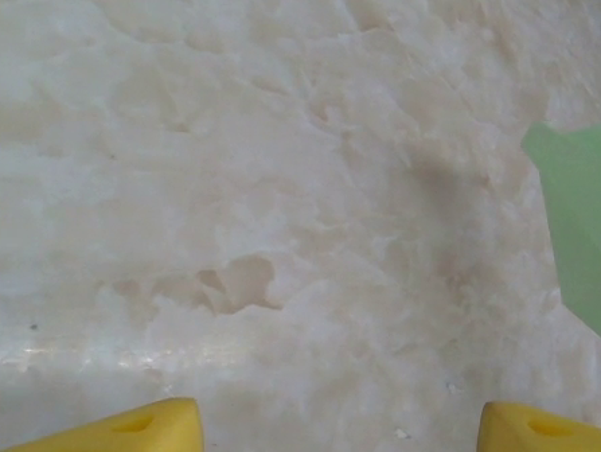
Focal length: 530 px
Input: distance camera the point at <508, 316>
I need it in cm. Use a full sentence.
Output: Measured from the camera, the point at <508, 316> is 37.0cm away.
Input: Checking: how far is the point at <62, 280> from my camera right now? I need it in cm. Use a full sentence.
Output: The estimated depth of the point at <62, 280> from the camera is 20.6cm.
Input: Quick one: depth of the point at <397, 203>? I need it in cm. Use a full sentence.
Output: Along the camera's viewing axis, the point at <397, 203> is 32.3cm out.
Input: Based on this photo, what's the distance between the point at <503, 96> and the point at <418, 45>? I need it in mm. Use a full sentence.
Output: The point at <503, 96> and the point at <418, 45> sit about 102mm from each other.
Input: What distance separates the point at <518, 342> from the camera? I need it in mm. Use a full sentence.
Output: The z-distance from the camera to the point at <518, 342> is 371mm.
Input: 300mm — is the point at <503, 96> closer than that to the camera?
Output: No
